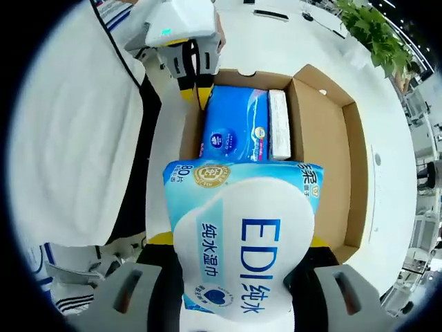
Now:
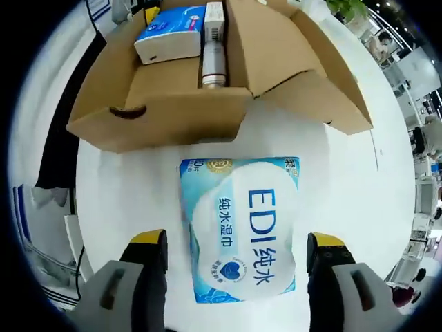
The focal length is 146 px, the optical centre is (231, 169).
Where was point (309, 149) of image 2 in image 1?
hidden
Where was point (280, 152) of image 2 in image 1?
hidden
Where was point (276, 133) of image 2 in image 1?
hidden
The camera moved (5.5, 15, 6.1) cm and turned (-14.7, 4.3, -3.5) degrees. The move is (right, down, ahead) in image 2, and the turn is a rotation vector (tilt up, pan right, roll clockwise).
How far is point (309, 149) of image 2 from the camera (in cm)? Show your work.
Same point in image 1: hidden, so can't triangulate
Depth by eye ≈ 16.7 cm
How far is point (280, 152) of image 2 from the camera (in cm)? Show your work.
Same point in image 1: hidden, so can't triangulate
Depth by eye ≈ 16.6 cm
